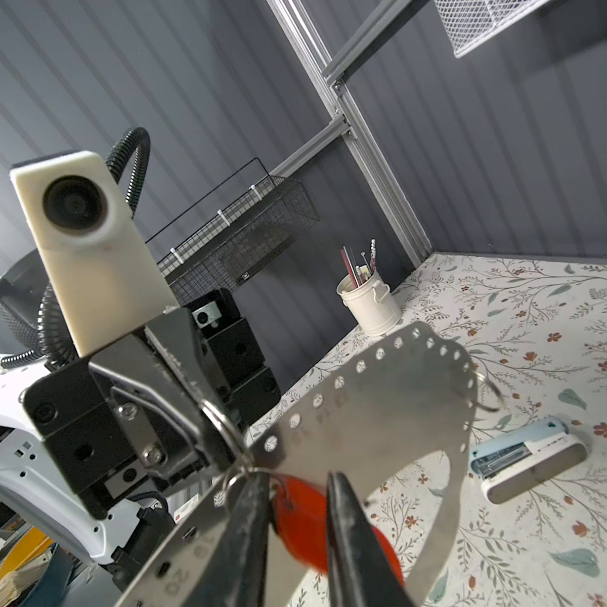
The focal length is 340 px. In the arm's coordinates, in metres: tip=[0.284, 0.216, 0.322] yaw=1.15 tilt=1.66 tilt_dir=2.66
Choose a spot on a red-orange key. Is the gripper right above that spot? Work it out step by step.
Red-orange key: at (300, 500)
Where the gripper would land: (298, 495)
Offset right in the image ≈ 0.001 m
Offset up in the image ≈ -0.002 m
Image right, in the arm's axes = (cos(yaw), sin(yaw)) = (cos(1.15), sin(1.15)) = (0.408, 0.913)
Image up, in the arm's axes = (-sin(yaw), cos(yaw)) = (-0.913, 0.408)
Move = offset right × image right + offset up × image up = 0.001 × (0.408, 0.913) + (-0.002) × (-0.913, 0.408) = (0.002, 0.000) m
New position = tip + move = (0.284, 0.216) + (0.002, 0.000) = (0.286, 0.216) m
Distance to move = √(0.002² + 0.000²) = 0.002 m
Lined up (within 0.02 m)? 0.002 < 0.02, so yes
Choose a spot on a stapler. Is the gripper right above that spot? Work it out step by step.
Stapler: at (535, 451)
Where the gripper would land: (298, 495)
Offset right in the image ≈ 0.108 m
Offset up in the image ≈ 0.194 m
Image right, in the arm's axes = (cos(yaw), sin(yaw)) = (cos(1.15), sin(1.15)) = (0.408, 0.913)
Image up, in the arm's axes = (-sin(yaw), cos(yaw)) = (-0.913, 0.408)
Move = offset right × image right + offset up × image up = 0.108 × (0.408, 0.913) + 0.194 × (-0.913, 0.408) = (-0.133, 0.178) m
New position = tip + move = (0.284, 0.216) + (-0.133, 0.178) = (0.151, 0.394) m
Distance to move = √((-0.133)² + 0.178²) = 0.222 m
Lined up (within 0.02 m)? 0.222 ≥ 0.02, so no
